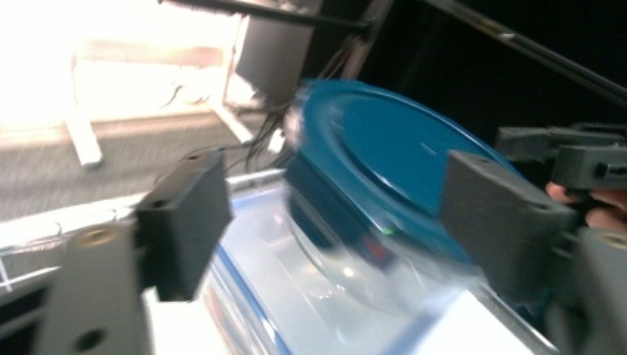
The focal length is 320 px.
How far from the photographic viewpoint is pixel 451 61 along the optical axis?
3.123ft

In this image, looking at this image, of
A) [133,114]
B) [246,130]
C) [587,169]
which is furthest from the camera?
[246,130]

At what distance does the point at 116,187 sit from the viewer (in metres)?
1.317

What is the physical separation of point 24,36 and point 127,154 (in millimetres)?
604

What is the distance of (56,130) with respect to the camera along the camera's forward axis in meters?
1.427

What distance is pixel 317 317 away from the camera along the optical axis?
0.440 m

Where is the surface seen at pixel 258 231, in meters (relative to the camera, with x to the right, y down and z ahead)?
(-0.090, 0.086, 0.518)

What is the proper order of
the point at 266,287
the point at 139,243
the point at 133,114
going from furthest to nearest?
1. the point at 133,114
2. the point at 266,287
3. the point at 139,243

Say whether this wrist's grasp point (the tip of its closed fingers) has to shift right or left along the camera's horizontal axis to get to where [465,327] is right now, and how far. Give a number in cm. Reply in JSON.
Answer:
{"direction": "right", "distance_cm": 24.0}

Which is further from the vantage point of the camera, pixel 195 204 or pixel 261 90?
pixel 261 90

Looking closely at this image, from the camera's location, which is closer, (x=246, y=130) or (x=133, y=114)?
(x=133, y=114)

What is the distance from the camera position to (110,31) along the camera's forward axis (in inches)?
57.93

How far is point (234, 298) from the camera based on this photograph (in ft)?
1.371

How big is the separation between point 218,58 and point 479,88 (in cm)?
146.0

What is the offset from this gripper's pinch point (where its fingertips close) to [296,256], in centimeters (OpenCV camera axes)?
(-3.7, 12.3, 39.6)

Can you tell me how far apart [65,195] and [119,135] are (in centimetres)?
43.7

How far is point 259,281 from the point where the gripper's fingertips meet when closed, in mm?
377

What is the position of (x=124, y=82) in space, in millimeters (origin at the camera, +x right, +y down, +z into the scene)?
(-1057, -536, 1785)

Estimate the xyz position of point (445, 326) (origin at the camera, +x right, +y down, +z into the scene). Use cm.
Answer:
(21.4, 24.0, 51.6)

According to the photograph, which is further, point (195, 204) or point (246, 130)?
point (246, 130)

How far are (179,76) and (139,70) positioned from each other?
0.218 metres

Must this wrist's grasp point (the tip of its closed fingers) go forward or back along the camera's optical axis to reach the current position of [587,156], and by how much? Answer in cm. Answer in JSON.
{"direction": "forward", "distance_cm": 6.9}

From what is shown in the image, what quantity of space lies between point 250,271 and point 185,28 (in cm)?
162.0

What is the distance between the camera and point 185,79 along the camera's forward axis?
195.2cm

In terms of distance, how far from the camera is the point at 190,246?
0.080 metres

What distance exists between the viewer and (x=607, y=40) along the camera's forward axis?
780mm

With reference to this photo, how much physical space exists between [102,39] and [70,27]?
12.5 cm
